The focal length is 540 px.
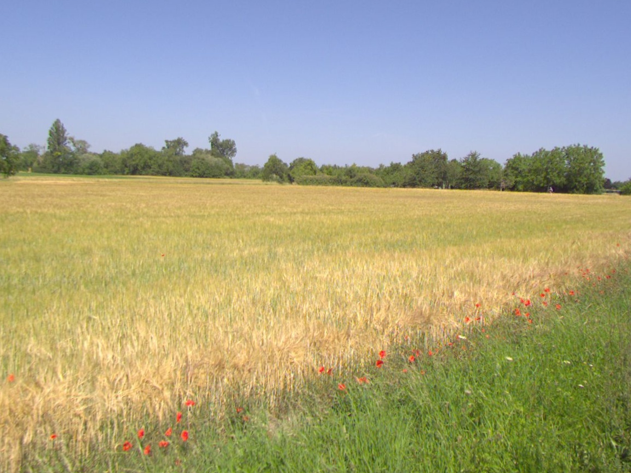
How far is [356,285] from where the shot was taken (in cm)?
905

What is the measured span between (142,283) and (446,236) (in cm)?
1144

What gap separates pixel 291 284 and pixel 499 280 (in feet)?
10.9

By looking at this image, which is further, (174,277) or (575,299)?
(174,277)

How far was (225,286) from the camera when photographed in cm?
895

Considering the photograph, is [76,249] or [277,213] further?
[277,213]

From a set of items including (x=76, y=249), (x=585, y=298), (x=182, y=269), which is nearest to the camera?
(x=585, y=298)

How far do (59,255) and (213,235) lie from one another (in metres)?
5.25

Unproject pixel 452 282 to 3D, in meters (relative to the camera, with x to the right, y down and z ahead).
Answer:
(2.07, 0.67, 8.45)

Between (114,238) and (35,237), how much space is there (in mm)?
1883

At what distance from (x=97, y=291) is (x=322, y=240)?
8.27 meters

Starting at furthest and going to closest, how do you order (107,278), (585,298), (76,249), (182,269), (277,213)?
(277,213)
(76,249)
(182,269)
(107,278)
(585,298)

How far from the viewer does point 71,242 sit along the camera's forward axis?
1315 cm

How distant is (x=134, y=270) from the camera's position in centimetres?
1029

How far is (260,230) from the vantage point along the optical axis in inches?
685

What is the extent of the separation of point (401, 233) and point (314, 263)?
289 inches

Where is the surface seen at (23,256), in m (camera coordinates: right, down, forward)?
(-5.79, 0.38, 10.55)

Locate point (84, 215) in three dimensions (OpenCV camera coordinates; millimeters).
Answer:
(-8928, -789, 20603)

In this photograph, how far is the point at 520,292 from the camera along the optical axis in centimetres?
761

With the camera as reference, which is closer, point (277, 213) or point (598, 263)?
point (598, 263)

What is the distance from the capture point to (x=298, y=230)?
1773cm

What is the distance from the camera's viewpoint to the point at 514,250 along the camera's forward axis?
42.3ft

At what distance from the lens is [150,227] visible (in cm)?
1676
